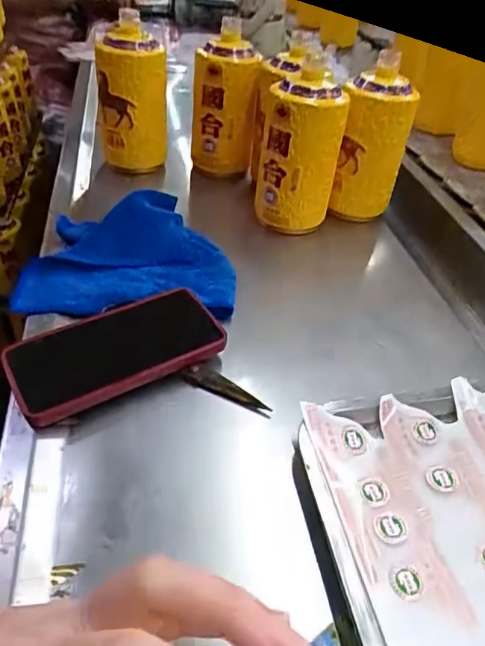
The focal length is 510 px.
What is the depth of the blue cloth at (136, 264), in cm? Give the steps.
Edges: (19, 276), (236, 281)
Physical span ≈ 22.2 cm
Apparent span = √((236 − 19)² + (281 − 276)²) = 217 px
Depth = focal length × physical span / apparent span = 510 × 22.2 / 217 = 52.2 cm
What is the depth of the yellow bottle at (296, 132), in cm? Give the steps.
Edges: (315, 52), (289, 234)
Physical span ≈ 21.5 cm
Apparent span = √((315 − 289)² + (234 − 52)²) = 184 px
Depth = focal length × physical span / apparent span = 510 × 21.5 / 184 = 59.6 cm
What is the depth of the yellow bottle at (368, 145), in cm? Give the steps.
Edges: (388, 49), (363, 221)
Physical span ≈ 21.6 cm
Apparent span = √((388 − 363)² + (221 − 49)²) = 174 px
Depth = focal length × physical span / apparent span = 510 × 21.6 / 174 = 63.3 cm
